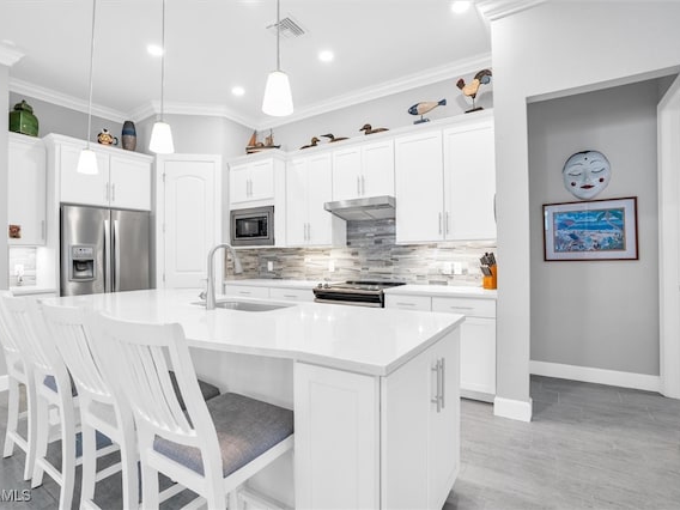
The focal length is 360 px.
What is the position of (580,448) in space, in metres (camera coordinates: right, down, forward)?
(1.48, 1.20, 2.27)

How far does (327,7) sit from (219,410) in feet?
9.28

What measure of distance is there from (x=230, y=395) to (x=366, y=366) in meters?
0.76

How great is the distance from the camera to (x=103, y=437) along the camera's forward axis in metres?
2.30

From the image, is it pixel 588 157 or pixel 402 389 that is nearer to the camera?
pixel 402 389

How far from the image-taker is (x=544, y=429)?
2.52 meters

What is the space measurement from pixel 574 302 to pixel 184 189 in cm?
443

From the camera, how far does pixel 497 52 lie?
2740mm

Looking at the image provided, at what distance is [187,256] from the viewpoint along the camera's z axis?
440 centimetres

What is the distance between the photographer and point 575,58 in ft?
8.17

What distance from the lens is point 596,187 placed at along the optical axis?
3.35 m

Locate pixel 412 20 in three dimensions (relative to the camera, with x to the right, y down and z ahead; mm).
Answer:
(577, -1874, 2912)

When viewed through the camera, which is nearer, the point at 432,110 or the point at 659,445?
the point at 659,445

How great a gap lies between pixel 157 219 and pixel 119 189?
52 cm

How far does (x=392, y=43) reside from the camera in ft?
10.6

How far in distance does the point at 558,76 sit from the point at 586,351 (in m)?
2.44

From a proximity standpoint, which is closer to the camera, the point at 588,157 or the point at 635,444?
the point at 635,444

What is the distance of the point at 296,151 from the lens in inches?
171

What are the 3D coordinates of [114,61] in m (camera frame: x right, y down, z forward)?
(-2.15, -1.84, 3.40)

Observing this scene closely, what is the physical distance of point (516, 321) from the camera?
2.68 meters

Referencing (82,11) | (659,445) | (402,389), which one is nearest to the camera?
(402,389)

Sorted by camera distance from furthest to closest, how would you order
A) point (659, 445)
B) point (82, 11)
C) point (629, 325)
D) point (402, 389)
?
point (629, 325) > point (82, 11) > point (659, 445) > point (402, 389)

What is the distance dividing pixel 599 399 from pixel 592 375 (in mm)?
438
